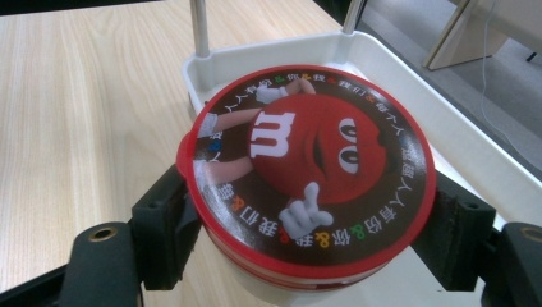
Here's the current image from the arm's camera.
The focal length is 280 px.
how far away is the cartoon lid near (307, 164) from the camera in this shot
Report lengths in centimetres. 7.5
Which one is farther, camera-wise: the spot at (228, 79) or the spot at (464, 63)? spot at (464, 63)
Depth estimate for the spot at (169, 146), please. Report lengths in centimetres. 28.0
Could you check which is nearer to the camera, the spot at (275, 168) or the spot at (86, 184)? spot at (275, 168)
